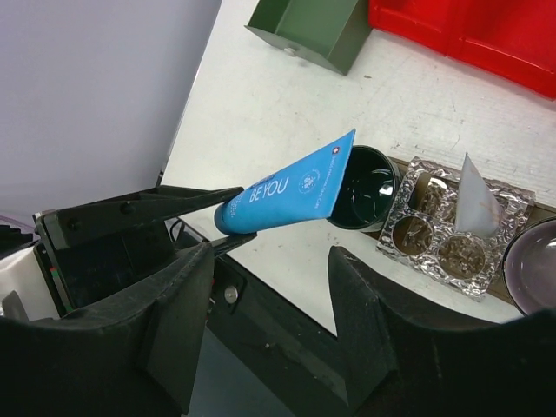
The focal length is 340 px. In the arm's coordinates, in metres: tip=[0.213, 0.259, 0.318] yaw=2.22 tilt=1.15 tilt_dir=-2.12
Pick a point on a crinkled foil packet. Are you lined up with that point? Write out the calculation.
Crinkled foil packet: pixel (420, 238)
Where the gripper would land if lowered vertically: (417, 255)
Gap right in the image ≈ 0.003 m
Gap up in the image ≈ 0.016 m
Image right, in the arm's axes = (cos(yaw), sin(yaw)) = (cos(2.22), sin(2.22)) = (-0.605, 0.797)
Image up, in the arm's axes = (-sin(yaw), cos(yaw)) = (-0.797, -0.605)
Move = gap right × image right + gap up × image up = 0.003 × (-0.605, 0.797) + 0.016 × (-0.797, -0.605) = (-0.015, -0.007) m
New position = tip + move = (0.213, 0.259) + (-0.015, -0.007) = (0.198, 0.252) m
Distance to move = √((-0.015)² + (-0.007)²) = 0.017 m
Lined up (within 0.02 m)? 0.017 < 0.02, so yes
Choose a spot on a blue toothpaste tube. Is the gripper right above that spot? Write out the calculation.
Blue toothpaste tube: pixel (300, 193)
Where the gripper would land if lowered vertically: (417, 255)
Gap right in the image ≈ 0.000 m
Gap up in the image ≈ 0.030 m
Image right, in the arm's axes = (cos(yaw), sin(yaw)) = (cos(2.22), sin(2.22)) = (-0.605, 0.797)
Image up, in the arm's axes = (-sin(yaw), cos(yaw)) = (-0.797, -0.605)
Move = gap right × image right + gap up × image up = 0.000 × (-0.605, 0.797) + 0.030 × (-0.797, -0.605) = (-0.024, -0.018) m
New position = tip + move = (0.213, 0.259) + (-0.024, -0.018) = (0.189, 0.241) m
Distance to move = √((-0.024)² + (-0.018)²) = 0.030 m
Lined up (within 0.02 m)? 0.030 ≥ 0.02, so no
